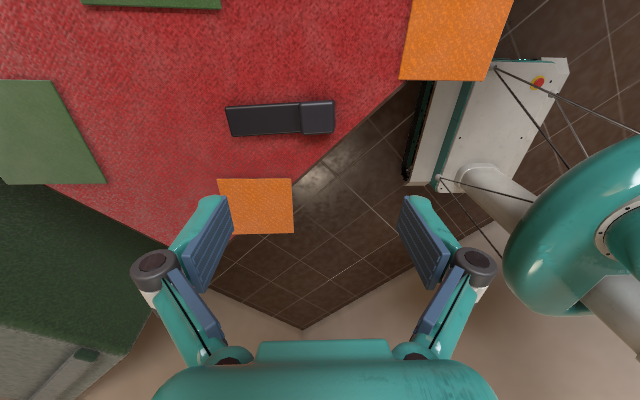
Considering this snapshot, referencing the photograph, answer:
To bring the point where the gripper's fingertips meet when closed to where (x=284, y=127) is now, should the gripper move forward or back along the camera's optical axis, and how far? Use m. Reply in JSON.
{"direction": "forward", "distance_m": 0.218}

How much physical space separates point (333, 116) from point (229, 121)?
5.98 inches

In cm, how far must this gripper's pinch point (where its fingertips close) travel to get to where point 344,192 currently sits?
117.4

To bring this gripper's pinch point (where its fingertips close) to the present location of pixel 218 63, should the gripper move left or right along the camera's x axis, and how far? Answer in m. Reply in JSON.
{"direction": "left", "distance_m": 0.132}

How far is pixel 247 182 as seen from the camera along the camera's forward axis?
0.41 meters

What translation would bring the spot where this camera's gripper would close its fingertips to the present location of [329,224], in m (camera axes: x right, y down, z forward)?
(0.059, 0.141, 1.289)

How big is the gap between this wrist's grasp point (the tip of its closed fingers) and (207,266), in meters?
0.06

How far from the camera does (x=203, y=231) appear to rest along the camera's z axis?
0.10 meters

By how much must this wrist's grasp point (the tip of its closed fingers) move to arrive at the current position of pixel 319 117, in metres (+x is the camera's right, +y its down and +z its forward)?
(0.001, -0.126, 0.204)

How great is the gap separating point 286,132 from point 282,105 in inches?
1.54

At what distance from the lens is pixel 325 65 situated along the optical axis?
0.32m

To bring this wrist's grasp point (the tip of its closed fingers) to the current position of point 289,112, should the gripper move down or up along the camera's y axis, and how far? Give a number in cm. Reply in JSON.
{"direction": "up", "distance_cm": 13.4}

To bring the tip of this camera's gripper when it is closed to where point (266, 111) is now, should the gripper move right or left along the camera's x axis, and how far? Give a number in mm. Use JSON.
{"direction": "left", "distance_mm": 75}

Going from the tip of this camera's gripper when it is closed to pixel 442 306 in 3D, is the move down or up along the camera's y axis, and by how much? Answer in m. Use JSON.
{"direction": "down", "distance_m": 0.027}

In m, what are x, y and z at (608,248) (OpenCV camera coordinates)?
(0.513, 0.086, 0.420)

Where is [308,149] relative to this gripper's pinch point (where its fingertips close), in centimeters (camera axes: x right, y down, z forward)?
(-1.7, -9.0, 25.0)

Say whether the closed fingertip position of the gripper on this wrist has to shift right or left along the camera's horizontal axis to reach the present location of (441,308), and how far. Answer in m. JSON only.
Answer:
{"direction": "right", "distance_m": 0.041}

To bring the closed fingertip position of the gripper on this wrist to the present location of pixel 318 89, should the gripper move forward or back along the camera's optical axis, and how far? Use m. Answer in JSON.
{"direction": "forward", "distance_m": 0.200}

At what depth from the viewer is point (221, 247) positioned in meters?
0.12
